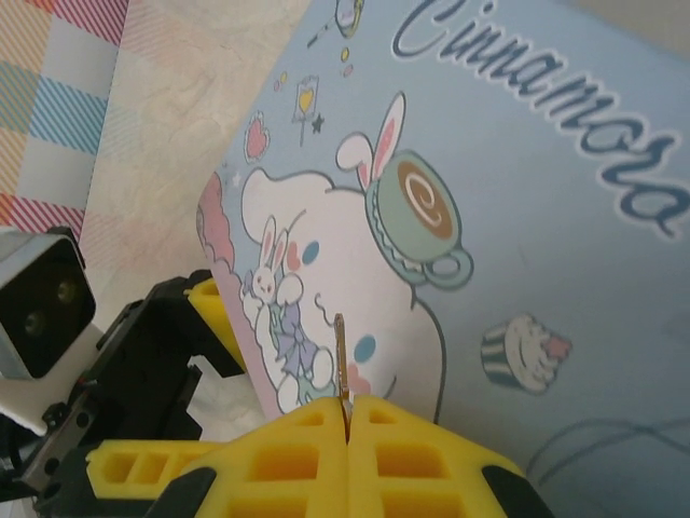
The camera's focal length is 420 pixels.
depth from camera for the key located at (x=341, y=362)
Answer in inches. approximately 4.2 in
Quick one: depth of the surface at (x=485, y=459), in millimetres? approximately 65 mm
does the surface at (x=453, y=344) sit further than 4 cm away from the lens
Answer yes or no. yes
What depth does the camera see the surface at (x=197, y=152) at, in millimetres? approximately 364 mm
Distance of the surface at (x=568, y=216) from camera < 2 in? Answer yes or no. no
